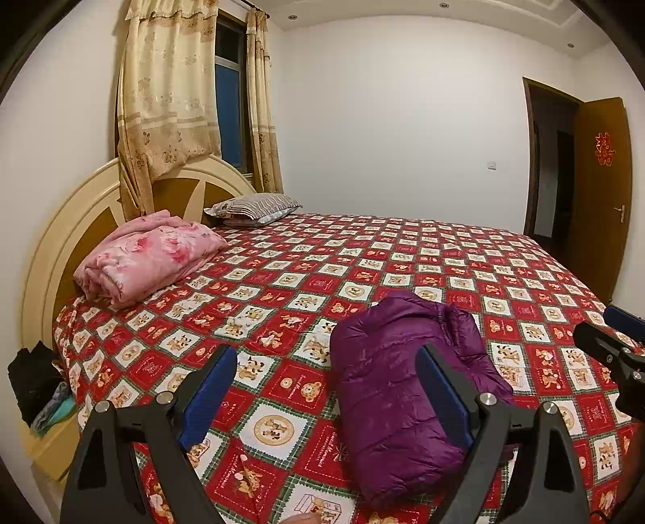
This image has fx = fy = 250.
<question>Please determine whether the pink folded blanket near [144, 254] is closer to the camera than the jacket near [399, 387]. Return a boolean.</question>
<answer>False</answer>
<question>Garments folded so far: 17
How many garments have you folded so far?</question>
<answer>I have folded 17 garments so far.</answer>
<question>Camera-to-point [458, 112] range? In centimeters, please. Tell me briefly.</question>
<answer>The camera depth at point [458, 112] is 154.5 cm.</answer>
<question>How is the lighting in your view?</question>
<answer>Bright and fairly even.</answer>
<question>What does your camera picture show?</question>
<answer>It shows a bedroom with a large bed under a red patterned cover, with a purple quilted item lying on top and gripper jaws in the foreground.</answer>
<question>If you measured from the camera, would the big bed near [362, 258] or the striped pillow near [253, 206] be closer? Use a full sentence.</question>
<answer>Of the striped pillow near [253, 206] and the big bed near [362, 258], the one nearer the lens is the big bed.</answer>
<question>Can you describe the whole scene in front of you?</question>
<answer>I see a bedroom with white walls, an open brown door and a curtained window. A large bed with a red and white patterned cover fills most of the view, with a pink folded blanket, a pillow and a purple puffy garment on it. Dark gripper jaws with blue pads reach in from the bottom and right edges.</answer>
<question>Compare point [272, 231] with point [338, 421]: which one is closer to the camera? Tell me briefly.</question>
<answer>Depth-wise, of point [272, 231] and point [338, 421], the nearer is point [338, 421].</answer>
